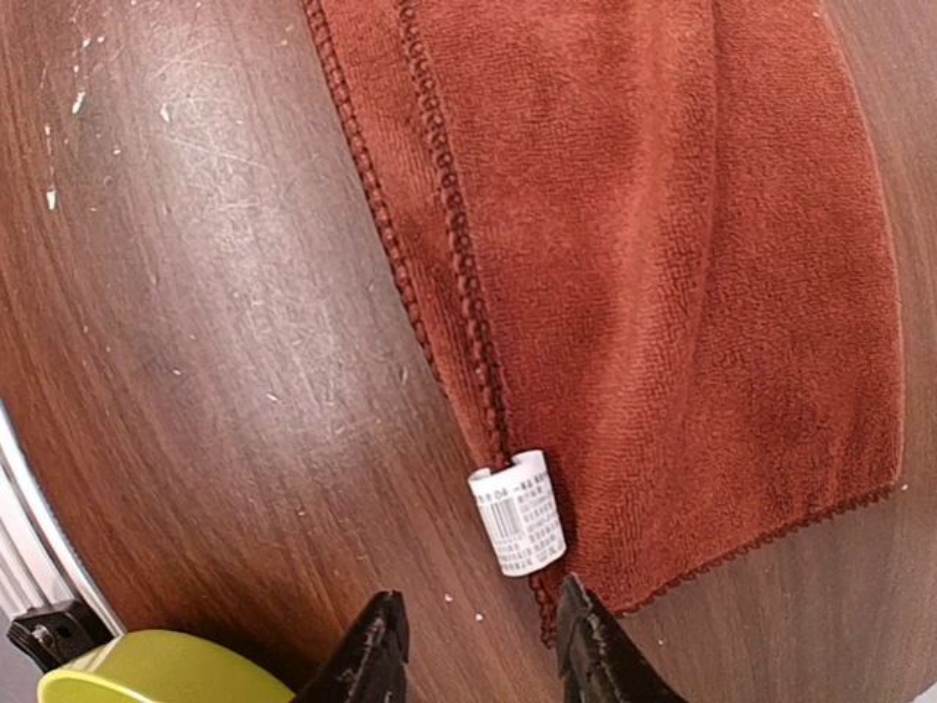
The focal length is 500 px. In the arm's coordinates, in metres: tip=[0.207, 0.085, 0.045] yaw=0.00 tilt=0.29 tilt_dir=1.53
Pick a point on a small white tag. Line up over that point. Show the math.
Small white tag: at (516, 498)
Going straight down, the gripper lands at: (481, 529)
Gap right in the image ≈ 0.009 m
Gap up in the image ≈ 0.016 m
Image right, in the arm's axes = (cos(yaw), sin(yaw)) = (cos(0.00), sin(0.00)) = (1.000, 0.000)
Image up, in the arm's axes = (-sin(yaw), cos(yaw)) = (0.000, 1.000)
Move = gap right · image right + gap up · image up = 0.009 · (1.000, 0.000) + 0.016 · (0.000, 1.000) = (0.009, 0.016) m
Goal = tip + move = (0.207, 0.085) + (0.009, 0.016) = (0.216, 0.101) m
Distance to move = √(0.009² + 0.016²) = 0.018 m
Already lined up (within 0.02 m)? 0.018 < 0.02, so yes
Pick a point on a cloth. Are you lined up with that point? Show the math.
Cloth: at (625, 198)
Going straight down, the gripper lands at: (481, 529)
Gap right in the image ≈ 0.038 m
Gap up in the image ≈ 0.088 m
Image right, in the arm's axes = (cos(yaw), sin(yaw)) = (cos(0.00), sin(0.00)) = (1.000, 0.000)
Image up, in the arm's axes = (-sin(yaw), cos(yaw)) = (0.000, 1.000)
Move = gap right · image right + gap up · image up = 0.038 · (1.000, 0.000) + 0.088 · (0.000, 1.000) = (0.038, 0.088) m
Goal = tip + move = (0.207, 0.085) + (0.038, 0.088) = (0.245, 0.173) m
Distance to move = √(0.038² + 0.088²) = 0.096 m
Lined up (within 0.02 m)? 0.096 ≥ 0.02, so no
